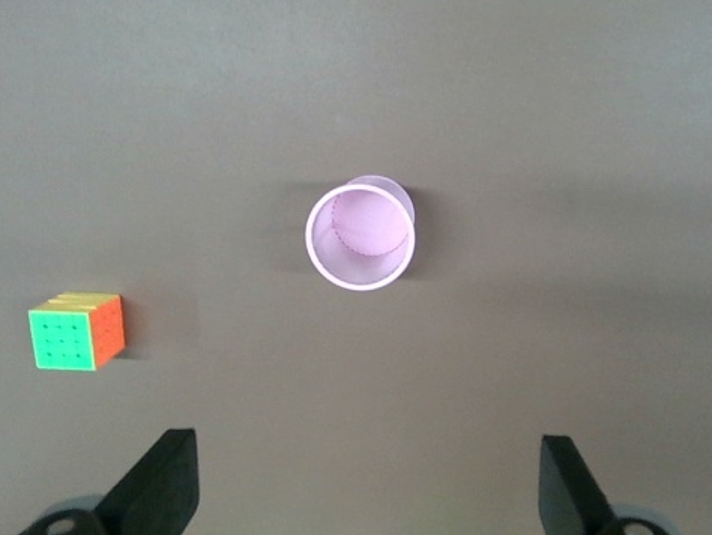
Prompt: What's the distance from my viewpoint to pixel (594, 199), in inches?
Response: It's about 21.3 inches away.

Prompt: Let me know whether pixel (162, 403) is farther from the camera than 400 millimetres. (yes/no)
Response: Yes

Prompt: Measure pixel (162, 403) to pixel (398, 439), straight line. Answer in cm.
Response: Around 26.1 centimetres, point to point.

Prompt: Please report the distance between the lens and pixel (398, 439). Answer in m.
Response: Depth: 0.634 metres.

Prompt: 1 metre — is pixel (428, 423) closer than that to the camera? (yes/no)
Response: Yes

